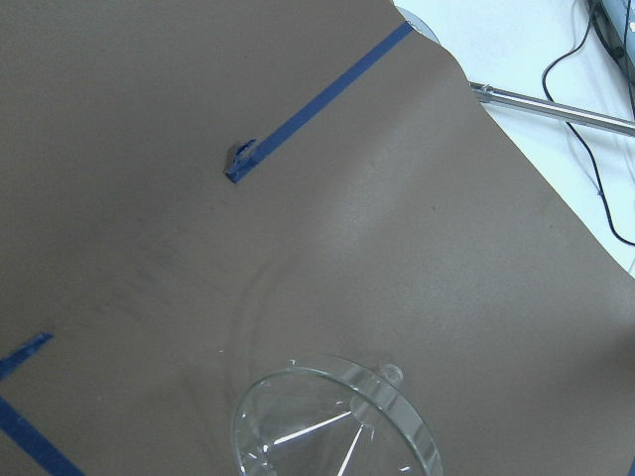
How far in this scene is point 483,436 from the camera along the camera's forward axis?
33.1cm

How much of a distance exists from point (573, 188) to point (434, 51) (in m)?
0.316

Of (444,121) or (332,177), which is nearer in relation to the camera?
(332,177)

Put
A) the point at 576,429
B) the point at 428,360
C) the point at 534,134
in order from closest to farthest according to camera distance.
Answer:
the point at 428,360, the point at 576,429, the point at 534,134

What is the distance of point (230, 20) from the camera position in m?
0.332

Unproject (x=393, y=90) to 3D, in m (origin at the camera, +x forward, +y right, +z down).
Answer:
(0.373, 0.061, -0.121)

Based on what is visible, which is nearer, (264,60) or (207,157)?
(207,157)

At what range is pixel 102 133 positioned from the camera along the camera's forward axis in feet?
0.917

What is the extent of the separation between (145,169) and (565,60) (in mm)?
619

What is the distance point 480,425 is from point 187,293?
0.748 ft

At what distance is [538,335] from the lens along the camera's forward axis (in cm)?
37.2

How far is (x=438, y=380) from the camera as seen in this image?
327mm

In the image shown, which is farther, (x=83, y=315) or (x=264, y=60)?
(x=264, y=60)

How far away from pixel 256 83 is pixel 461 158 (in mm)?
178

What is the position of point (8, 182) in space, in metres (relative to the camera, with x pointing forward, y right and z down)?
(0.254, -0.171, -0.032)

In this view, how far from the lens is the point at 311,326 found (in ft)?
0.987

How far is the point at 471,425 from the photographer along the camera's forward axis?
1.079ft

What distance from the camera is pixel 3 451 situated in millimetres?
224

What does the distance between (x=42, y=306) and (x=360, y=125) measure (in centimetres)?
24.4

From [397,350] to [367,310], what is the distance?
0.035 metres

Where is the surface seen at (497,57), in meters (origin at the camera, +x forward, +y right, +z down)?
(0.596, 0.233, -0.237)

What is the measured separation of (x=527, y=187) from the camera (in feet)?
1.328

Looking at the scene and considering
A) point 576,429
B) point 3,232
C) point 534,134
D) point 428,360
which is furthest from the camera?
point 534,134
